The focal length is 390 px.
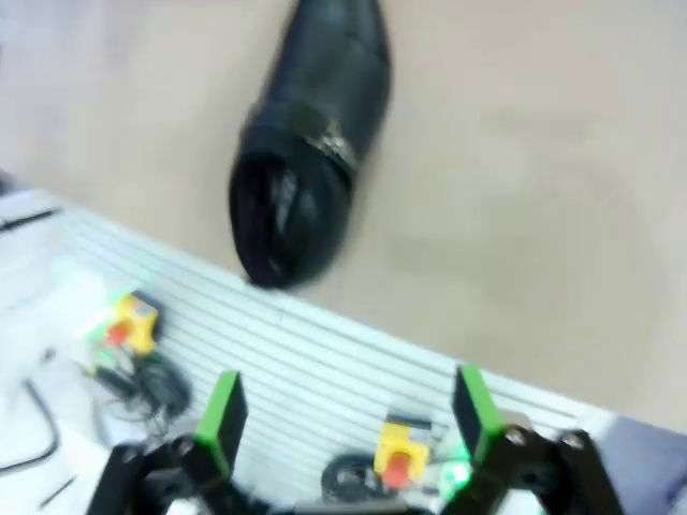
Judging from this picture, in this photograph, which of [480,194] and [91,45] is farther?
[91,45]

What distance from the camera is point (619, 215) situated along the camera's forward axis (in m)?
0.27

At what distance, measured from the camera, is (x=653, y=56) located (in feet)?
0.70

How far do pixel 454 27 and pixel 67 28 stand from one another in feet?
1.55

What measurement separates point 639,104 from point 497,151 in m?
0.14

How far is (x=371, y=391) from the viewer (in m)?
0.56

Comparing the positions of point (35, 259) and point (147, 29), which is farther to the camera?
point (35, 259)

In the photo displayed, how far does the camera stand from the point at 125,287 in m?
0.65

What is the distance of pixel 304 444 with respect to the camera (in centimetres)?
64.8

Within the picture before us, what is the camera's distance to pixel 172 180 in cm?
37.4

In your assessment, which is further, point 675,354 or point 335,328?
point 335,328

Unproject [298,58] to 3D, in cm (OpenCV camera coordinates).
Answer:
(-3.4, -14.7, 25.2)

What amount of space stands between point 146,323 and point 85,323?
0.14 metres

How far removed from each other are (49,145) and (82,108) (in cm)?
9.7

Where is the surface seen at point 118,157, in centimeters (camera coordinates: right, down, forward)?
(-26.1, -12.2, 38.5)

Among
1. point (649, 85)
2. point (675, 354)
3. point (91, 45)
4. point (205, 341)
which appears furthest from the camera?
point (205, 341)

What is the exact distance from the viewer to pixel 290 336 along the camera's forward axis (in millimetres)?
570

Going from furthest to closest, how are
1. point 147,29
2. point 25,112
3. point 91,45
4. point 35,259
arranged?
1. point 35,259
2. point 25,112
3. point 91,45
4. point 147,29

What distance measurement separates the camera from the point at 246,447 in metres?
0.70

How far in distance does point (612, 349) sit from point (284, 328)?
43.4 cm

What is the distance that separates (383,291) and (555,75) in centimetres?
23.9

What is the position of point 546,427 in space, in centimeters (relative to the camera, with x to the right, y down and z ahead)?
(30.2, 24.7, 49.6)

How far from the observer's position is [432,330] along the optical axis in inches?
13.85
